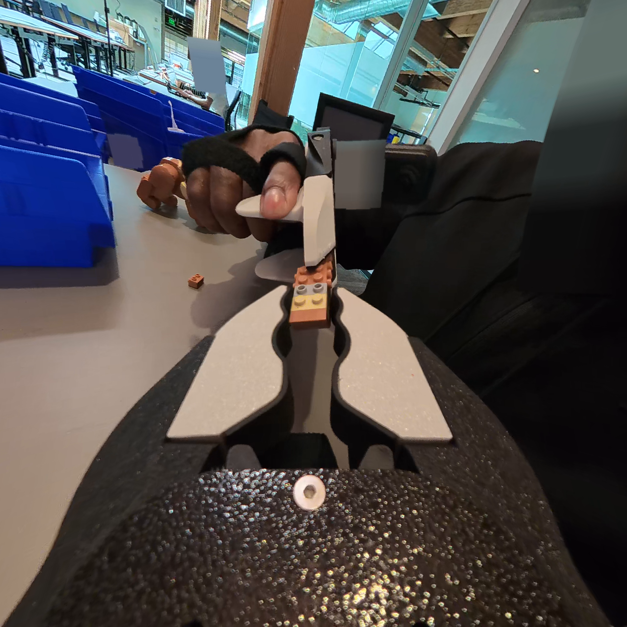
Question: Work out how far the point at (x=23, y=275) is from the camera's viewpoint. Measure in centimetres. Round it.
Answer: 23 cm.

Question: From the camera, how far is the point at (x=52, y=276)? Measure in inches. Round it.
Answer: 9 in.

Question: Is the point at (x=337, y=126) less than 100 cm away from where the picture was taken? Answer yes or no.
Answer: Yes.

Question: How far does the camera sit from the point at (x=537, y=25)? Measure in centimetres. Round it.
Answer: 155 cm.

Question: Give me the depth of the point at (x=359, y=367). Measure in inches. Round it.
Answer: 3 in.

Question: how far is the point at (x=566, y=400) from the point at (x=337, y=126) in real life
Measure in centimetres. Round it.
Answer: 89 cm.

